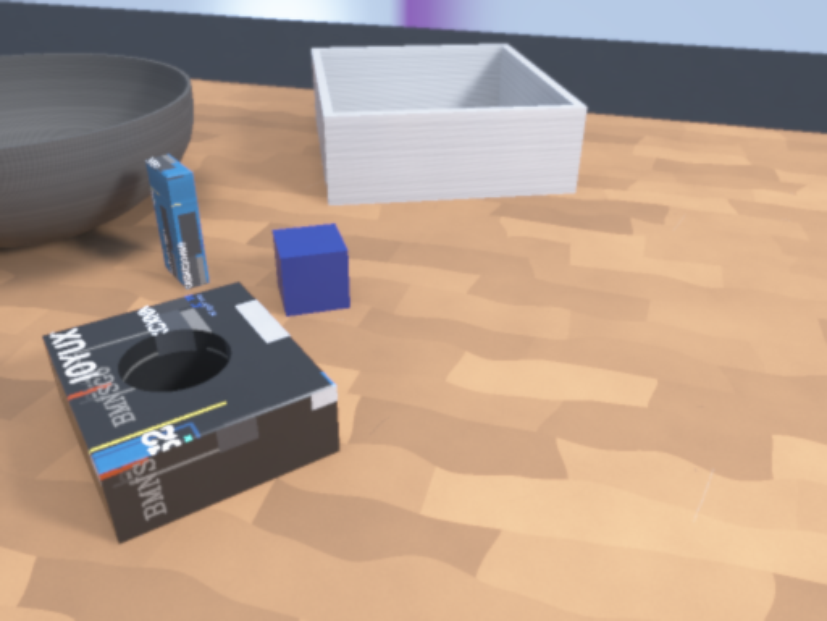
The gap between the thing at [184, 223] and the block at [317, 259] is 3cm.
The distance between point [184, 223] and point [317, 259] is 6cm.
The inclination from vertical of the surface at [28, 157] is 1°.
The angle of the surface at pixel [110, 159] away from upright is 7°.
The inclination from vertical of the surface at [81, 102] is 23°.
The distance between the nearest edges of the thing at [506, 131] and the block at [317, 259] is 8cm.
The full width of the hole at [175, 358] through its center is 3cm.
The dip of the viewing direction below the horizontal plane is 31°.
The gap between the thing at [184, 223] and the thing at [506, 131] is 9cm.
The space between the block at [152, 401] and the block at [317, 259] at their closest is 2cm.
